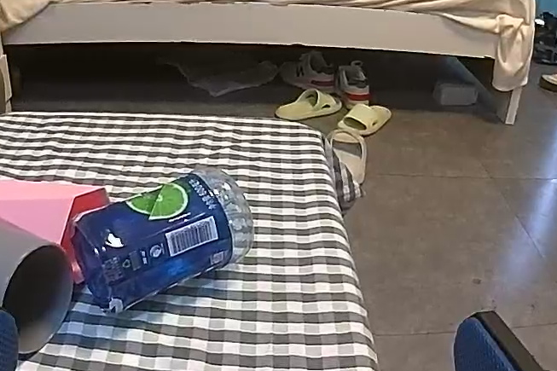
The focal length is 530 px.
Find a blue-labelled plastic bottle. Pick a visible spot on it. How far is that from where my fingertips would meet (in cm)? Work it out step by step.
Where the fingertips would meet: pixel (243, 302), depth ≈ 12.9 cm
Blue-labelled plastic bottle: pixel (170, 234), depth ≈ 31.9 cm
Forward = object depth − fingertip depth = 31.9 − 12.9 = 19.0 cm
Right of the fingertips ≈ -4.3 cm
Down from the fingertips ≈ 1.0 cm
Total distance = √(forward² + right² + down²) = √(19.0² + (-4.3)² + 1.0²) = 19.5 cm
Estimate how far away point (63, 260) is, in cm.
30.9
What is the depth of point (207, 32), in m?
1.664
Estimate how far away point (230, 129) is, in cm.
57.2
